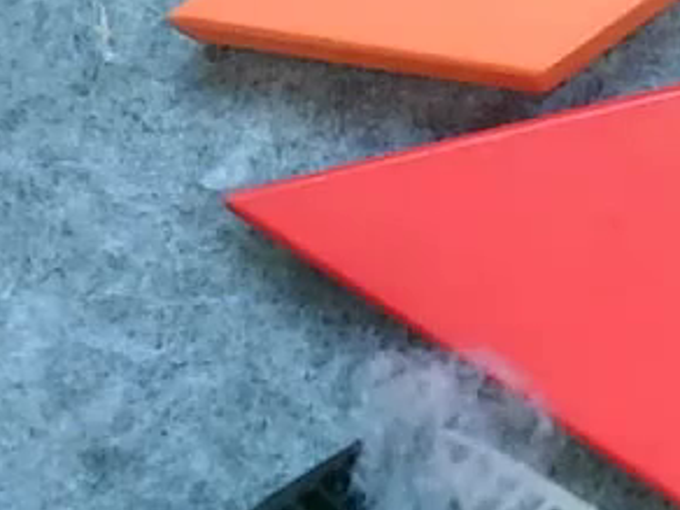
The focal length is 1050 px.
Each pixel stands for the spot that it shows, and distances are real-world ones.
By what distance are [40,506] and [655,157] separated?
90mm

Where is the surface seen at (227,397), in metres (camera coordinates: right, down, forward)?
(-0.014, 0.018, 0.138)

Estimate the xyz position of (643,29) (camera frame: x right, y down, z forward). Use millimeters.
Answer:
(38, -28, 129)

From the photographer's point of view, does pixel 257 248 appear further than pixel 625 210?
Yes

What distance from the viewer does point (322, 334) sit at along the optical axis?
5.35 inches

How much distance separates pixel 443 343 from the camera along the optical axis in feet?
0.404

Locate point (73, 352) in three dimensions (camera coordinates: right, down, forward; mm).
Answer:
(-35, 13, 144)

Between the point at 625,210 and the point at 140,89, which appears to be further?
the point at 140,89

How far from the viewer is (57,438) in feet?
0.470

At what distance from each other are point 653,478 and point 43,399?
8.0 centimetres

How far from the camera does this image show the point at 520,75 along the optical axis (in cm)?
12.3

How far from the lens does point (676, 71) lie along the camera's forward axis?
0.127m

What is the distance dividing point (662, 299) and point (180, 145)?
0.217 feet

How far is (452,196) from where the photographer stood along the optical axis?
0.408ft

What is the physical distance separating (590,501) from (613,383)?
1.7 cm

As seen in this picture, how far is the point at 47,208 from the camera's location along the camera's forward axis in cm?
14.7

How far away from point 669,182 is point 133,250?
0.229ft

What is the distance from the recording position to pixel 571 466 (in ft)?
0.414

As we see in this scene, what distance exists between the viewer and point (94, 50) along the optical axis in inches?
5.82

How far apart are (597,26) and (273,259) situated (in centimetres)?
5.0
